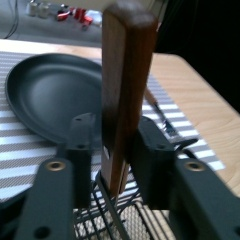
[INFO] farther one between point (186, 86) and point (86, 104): Point (186, 86).
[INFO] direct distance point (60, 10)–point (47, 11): 179 mm.
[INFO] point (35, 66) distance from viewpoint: 344 mm.
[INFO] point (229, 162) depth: 401 mm.
